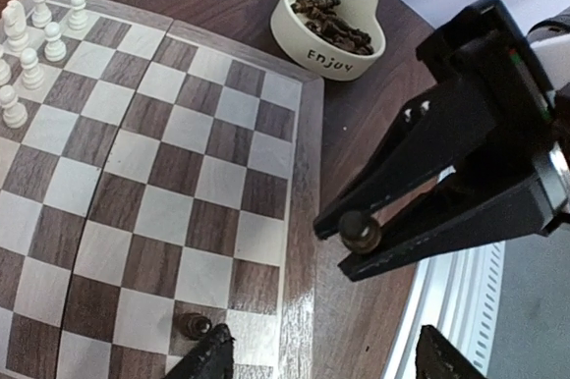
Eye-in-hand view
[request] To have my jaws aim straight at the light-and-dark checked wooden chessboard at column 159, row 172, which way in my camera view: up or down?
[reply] up
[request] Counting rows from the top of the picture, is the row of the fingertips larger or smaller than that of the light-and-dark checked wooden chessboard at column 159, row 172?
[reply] larger
